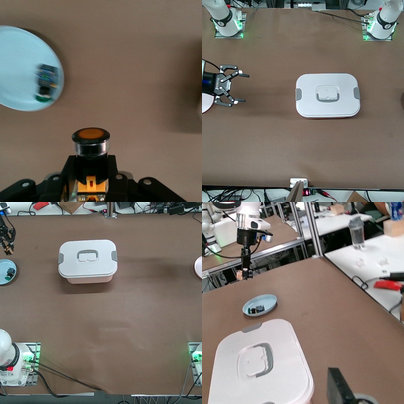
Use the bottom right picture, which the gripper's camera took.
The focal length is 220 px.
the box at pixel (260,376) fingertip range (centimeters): 37
